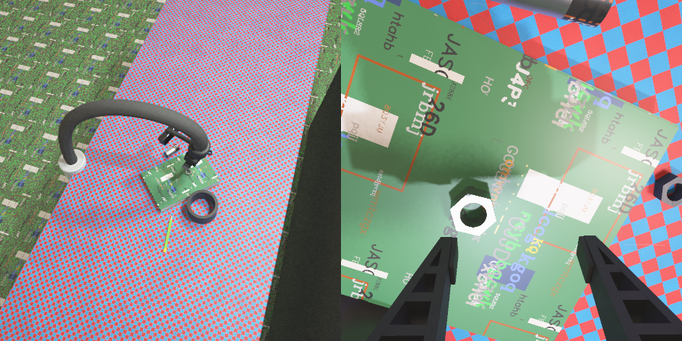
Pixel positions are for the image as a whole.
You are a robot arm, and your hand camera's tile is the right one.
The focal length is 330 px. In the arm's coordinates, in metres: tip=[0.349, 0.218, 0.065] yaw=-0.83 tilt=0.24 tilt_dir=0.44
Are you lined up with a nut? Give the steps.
Nut: at (475, 223)
Spot straight below the gripper: (505, 205)
Error right in the image ~ -0.015 m
Error up in the image ~ -0.006 m
Image right, in the arm's axes = (cos(yaw), sin(yaw)) = (cos(-0.83), sin(-0.83)) = (0.675, -0.738)
Image up, in the arm's axes = (-sin(yaw), cos(yaw)) = (0.738, 0.675)
Move = error right * image right + error up * image up = -0.015 * (0.675, -0.738) + (-0.006) * (0.738, 0.675) = (-0.015, 0.007) m
Target = tip + move = (0.349, 0.218) + (-0.015, 0.007) = (0.334, 0.225) m
Length of the move = sqrt((-0.015)**2 + 0.007**2) = 0.017 m
Lined up (within 0.02 m)? 0.017 < 0.02, so yes
